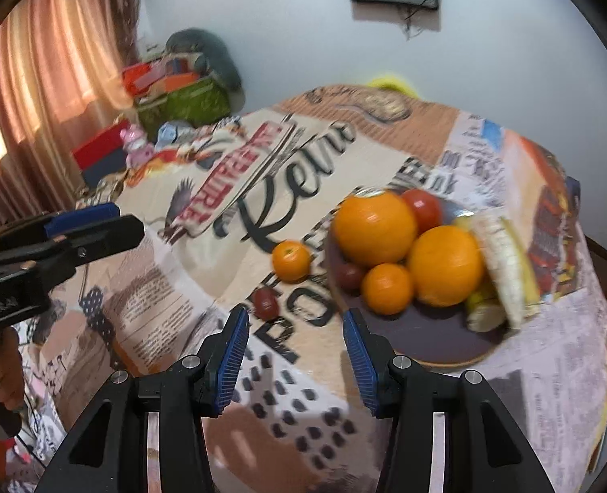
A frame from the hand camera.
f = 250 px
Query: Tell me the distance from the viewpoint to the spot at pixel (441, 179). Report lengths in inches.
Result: Roughly 12.0 in.
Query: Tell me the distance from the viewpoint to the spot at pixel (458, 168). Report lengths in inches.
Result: Roughly 12.5 in.
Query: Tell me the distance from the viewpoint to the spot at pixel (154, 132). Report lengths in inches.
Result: Roughly 47.9 in.
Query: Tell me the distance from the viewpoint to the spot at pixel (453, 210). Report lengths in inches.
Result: Roughly 9.5 in.
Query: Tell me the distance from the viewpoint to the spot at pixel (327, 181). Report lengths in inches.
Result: Roughly 12.0 in.
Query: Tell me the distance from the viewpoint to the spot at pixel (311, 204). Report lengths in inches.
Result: Roughly 10.8 in.
